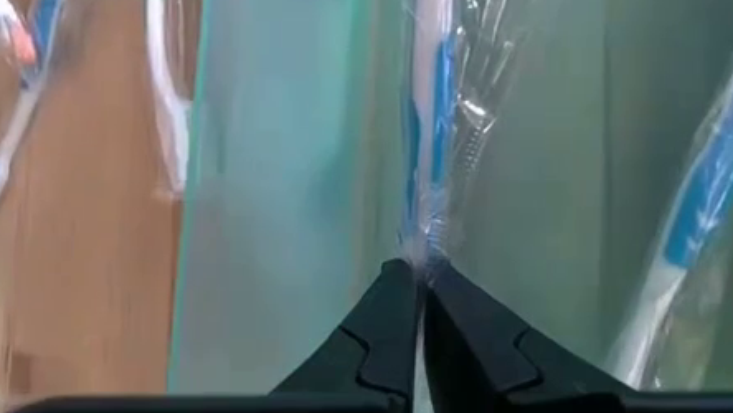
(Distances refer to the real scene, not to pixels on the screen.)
Question: Can you measure pixel (x=659, y=142) to pixel (x=151, y=40)? Round it.
Answer: 16 cm

Question: Need depth of pixel (x=659, y=142) from the camera. Round it.
Answer: 13 cm

Question: Camera-to-pixel (x=179, y=227) range? Round it.
Answer: 18 cm

